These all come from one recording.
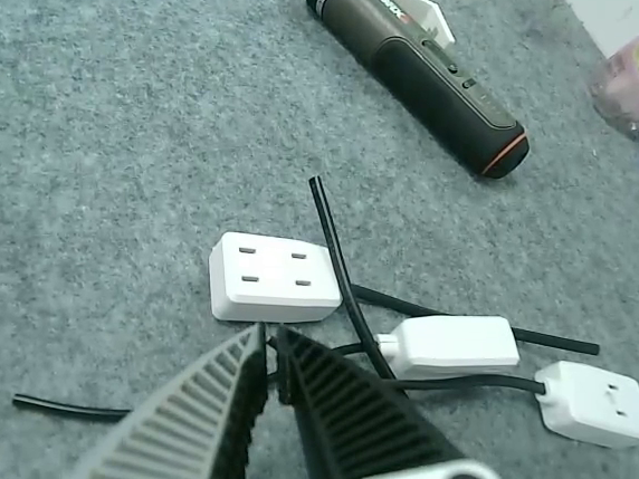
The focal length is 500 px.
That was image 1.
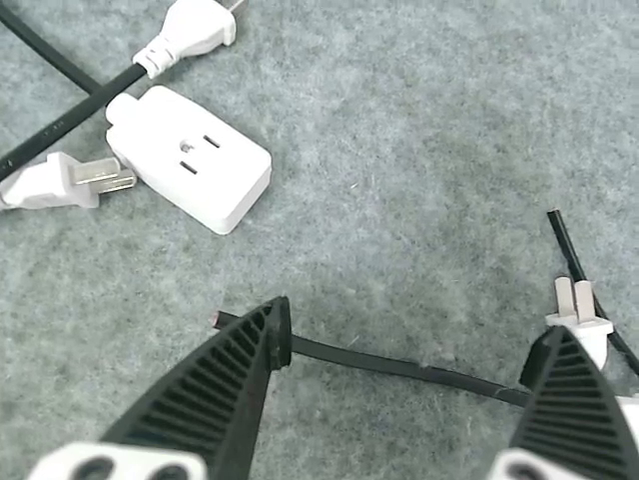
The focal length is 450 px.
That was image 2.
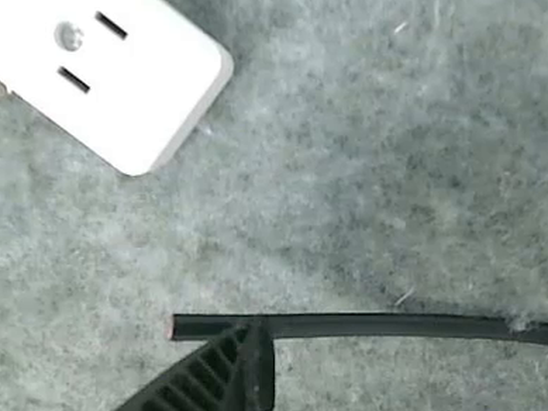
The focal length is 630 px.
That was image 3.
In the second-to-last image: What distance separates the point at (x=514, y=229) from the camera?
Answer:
0.192 meters
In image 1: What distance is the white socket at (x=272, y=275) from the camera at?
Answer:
0.184 meters
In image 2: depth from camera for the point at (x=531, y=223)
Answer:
0.194 meters
